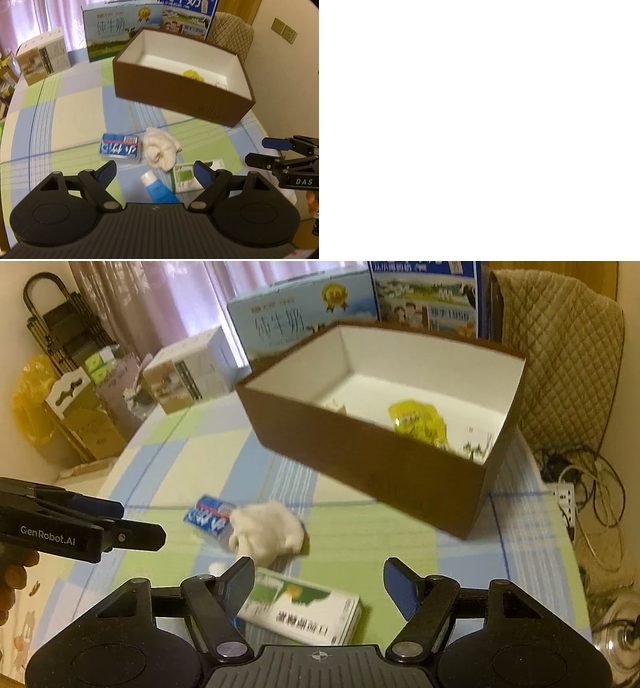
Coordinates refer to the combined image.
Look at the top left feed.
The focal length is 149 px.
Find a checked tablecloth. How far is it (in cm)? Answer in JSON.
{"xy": [66, 119], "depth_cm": 33.3}
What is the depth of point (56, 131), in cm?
31.2
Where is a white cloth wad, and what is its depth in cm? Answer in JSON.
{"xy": [159, 149], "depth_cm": 27.1}
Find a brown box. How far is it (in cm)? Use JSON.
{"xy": [179, 97], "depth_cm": 34.0}
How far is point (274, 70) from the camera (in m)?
0.635
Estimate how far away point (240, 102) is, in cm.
29.8
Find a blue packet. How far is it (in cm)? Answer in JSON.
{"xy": [119, 148], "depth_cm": 28.4}
